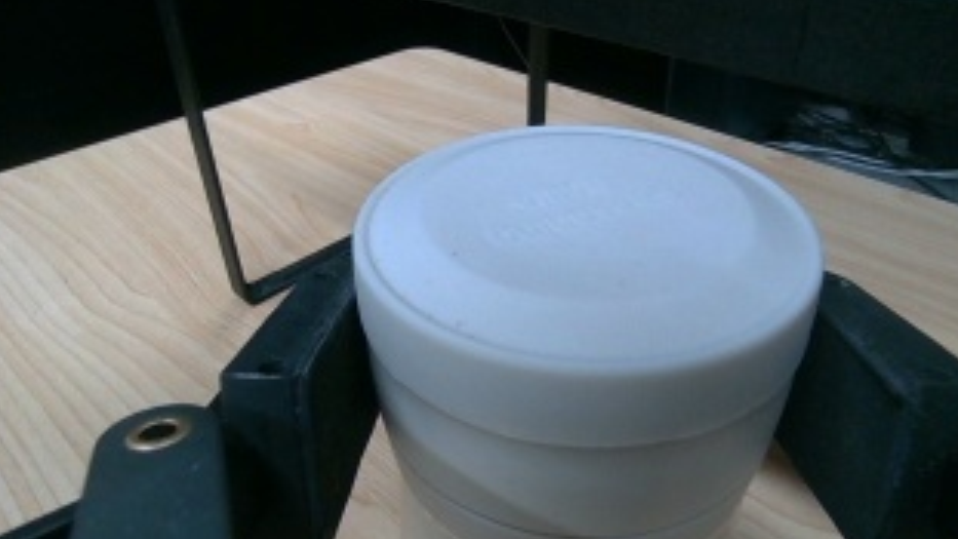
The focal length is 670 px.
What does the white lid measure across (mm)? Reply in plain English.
The physical width of the white lid comes out to 52mm.
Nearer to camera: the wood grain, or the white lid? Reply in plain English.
Between the white lid and the wood grain, the nearer to the camera turns out to be the white lid.
